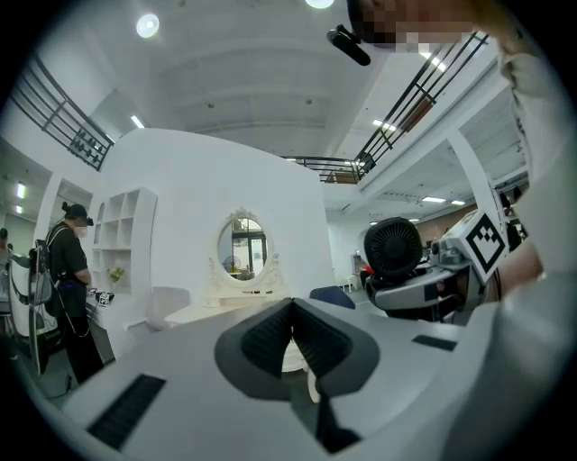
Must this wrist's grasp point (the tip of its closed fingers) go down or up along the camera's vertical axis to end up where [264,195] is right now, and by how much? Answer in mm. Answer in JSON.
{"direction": "up", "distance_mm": 387}

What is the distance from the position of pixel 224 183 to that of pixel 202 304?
1124 millimetres

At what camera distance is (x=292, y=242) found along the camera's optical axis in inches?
47.81

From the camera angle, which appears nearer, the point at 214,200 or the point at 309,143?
the point at 214,200

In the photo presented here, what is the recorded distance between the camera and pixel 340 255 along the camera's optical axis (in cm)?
362.8

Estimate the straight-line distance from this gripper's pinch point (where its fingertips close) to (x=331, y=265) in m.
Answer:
1.222

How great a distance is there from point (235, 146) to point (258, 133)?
368.5 centimetres

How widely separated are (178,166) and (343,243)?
3.927 metres

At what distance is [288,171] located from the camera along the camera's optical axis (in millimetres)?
1374

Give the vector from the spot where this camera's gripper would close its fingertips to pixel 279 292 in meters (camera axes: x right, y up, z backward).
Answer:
(-0.090, -0.445, -0.934)

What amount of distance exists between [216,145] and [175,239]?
3.783 feet

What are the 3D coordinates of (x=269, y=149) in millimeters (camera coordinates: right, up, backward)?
(-777, 3150, -4819)

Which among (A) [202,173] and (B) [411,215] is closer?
(A) [202,173]

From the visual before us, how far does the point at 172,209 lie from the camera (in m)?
1.144

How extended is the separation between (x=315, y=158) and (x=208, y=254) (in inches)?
125.43

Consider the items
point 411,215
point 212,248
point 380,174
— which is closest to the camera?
point 212,248

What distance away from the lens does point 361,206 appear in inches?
140.11

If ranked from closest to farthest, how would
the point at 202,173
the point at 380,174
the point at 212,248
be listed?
the point at 212,248 < the point at 202,173 < the point at 380,174

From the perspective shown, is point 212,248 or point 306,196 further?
point 306,196

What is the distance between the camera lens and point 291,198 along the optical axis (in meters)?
1.304

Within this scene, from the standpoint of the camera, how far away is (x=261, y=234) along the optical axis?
1211 millimetres

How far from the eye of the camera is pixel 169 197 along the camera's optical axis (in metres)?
1.162

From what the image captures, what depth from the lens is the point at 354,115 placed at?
3143 mm

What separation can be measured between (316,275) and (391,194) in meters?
3.494

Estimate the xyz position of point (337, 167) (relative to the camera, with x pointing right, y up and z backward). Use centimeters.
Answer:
(129.4, 170.6, -333.8)

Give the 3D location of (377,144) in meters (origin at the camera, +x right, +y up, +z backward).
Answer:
(2.006, 1.969, -2.483)

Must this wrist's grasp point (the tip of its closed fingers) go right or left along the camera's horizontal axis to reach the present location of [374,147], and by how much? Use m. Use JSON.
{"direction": "right", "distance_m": 1.985}
